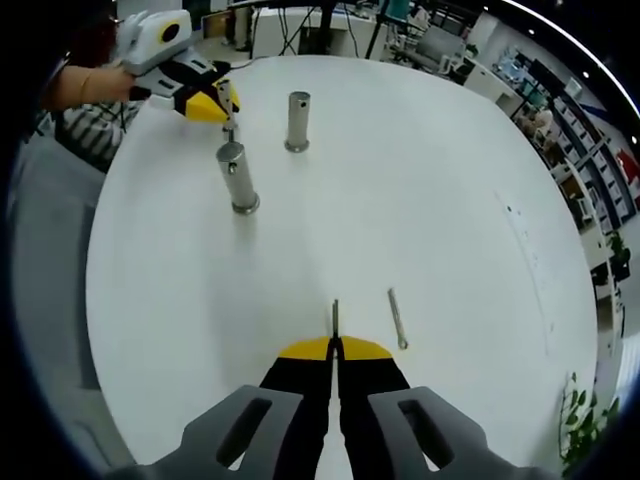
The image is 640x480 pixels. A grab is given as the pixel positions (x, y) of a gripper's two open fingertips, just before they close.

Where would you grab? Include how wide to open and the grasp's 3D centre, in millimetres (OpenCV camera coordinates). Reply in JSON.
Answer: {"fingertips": [[212, 189], [263, 170]], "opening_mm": 42, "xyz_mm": [-69, -49, 144]}

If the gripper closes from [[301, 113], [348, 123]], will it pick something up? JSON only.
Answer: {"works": false, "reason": "finger_hits_object"}

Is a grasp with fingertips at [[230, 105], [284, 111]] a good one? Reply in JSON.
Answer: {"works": false, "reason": "misses"}

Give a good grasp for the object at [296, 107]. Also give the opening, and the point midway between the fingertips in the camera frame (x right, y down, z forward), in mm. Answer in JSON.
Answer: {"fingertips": [[275, 116], [322, 126]], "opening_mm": 49, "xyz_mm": [-31, -121, 181]}

